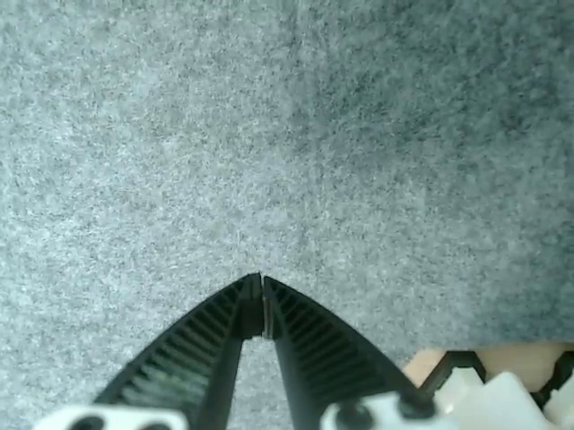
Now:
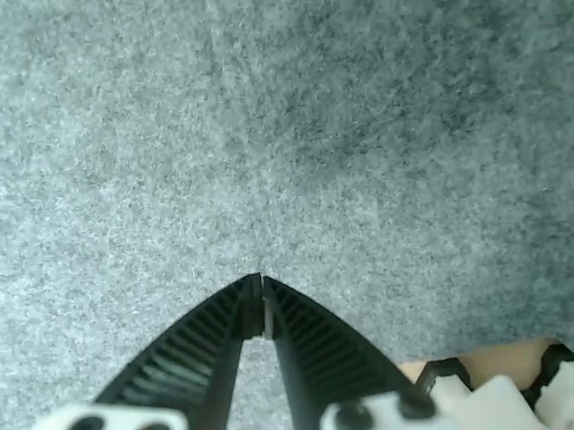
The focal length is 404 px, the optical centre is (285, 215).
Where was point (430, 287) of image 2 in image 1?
[463, 278]
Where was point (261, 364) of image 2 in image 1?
hidden
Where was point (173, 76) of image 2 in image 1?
[254, 43]
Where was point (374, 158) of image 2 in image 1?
[430, 146]
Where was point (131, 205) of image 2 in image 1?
[190, 161]
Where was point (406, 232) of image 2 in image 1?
[449, 222]
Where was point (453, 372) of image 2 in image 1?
[470, 364]
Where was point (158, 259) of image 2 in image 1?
[206, 217]
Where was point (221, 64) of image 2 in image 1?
[301, 38]
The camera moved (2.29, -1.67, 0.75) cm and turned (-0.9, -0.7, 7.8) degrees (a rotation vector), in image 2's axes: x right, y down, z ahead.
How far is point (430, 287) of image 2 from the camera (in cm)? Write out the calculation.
Match in image 1: (463, 278)
Lens distortion: small
With the camera's turn undone = (463, 278) rotated by (0.9, 0.7, -7.8) degrees = (475, 247)
Parallax in x = 475 - 430 = 45 px
Pixels from centre = 475 - 285 = 190 px
Depth = (focal length * move right - pixels from centre * move ahead) / parallax = (404 * 2.29 - 190 * 0.75) / 45 = (925.16 - 142.5) / 45 = 782.66 / 45 = 17.4 cm
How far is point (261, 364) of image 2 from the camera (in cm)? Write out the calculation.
Match in image 1: hidden, so can't triangulate
Estimated depth: about 19.7 cm
